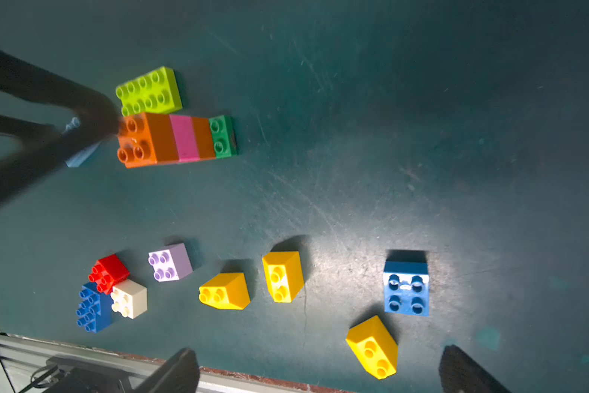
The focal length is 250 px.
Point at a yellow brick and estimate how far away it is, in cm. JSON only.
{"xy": [371, 342], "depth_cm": 19.5}
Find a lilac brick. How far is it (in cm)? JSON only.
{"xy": [169, 261], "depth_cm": 26.3}
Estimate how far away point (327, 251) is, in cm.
22.2
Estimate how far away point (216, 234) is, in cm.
26.0
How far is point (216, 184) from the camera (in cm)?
24.5
